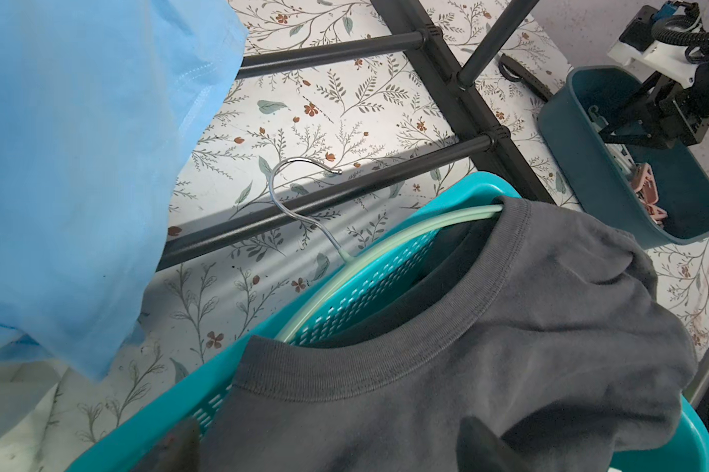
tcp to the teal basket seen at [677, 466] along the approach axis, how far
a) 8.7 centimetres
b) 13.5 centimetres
a
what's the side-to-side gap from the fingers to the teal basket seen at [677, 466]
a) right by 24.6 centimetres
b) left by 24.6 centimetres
a
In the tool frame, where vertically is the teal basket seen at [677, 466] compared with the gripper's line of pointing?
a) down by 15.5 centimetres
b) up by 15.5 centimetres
a
